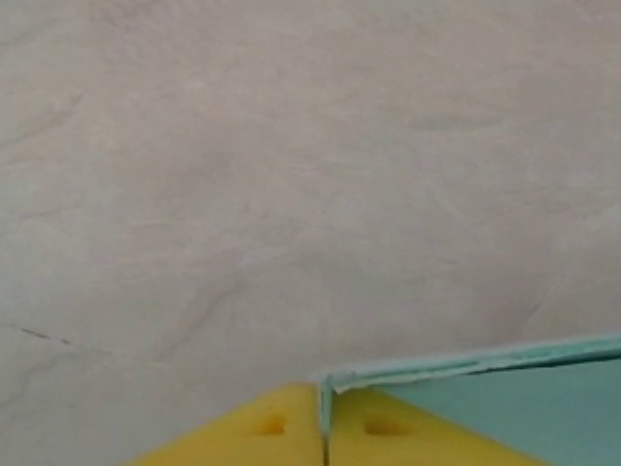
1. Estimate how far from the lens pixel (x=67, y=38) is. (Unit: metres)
Approx. 0.38 metres
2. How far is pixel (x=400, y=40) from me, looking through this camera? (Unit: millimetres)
Approx. 388 millimetres
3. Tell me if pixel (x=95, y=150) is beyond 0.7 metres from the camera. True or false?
False
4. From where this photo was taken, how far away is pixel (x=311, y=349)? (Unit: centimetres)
Approx. 24 centimetres
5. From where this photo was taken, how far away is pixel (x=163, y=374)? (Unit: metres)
Approx. 0.24 metres
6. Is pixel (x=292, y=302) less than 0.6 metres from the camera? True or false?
True
